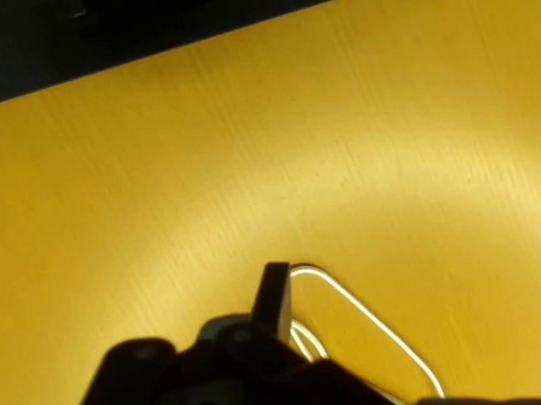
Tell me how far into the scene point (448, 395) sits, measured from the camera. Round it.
Estimated at 48 cm.

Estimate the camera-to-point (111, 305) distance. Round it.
It's about 44 cm away.

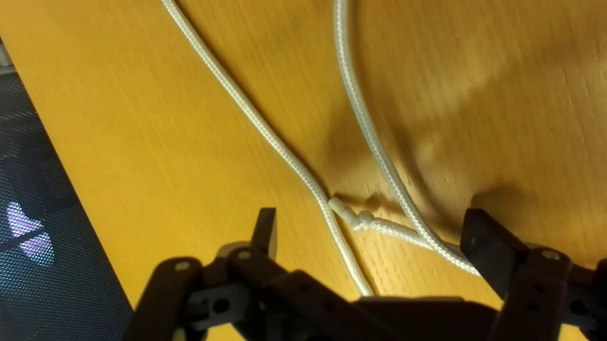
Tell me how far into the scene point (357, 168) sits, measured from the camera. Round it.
Estimated at 18 cm.

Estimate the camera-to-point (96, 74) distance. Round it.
It's about 26 cm away.

